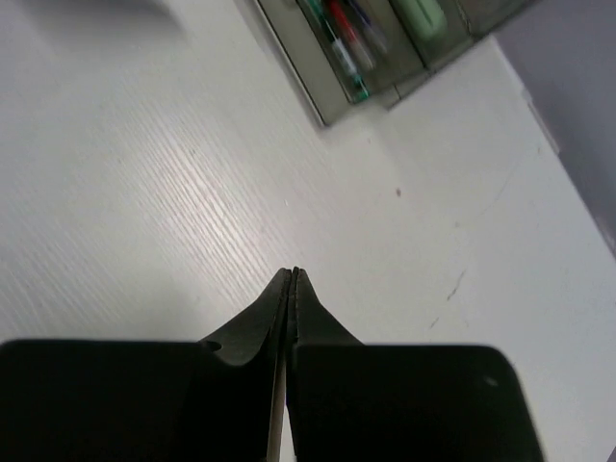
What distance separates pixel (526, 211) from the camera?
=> Roughly 0.42 m.
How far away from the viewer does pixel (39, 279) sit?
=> Roughly 0.25 m from the viewpoint.
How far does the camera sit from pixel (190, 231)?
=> Its depth is about 0.29 m.
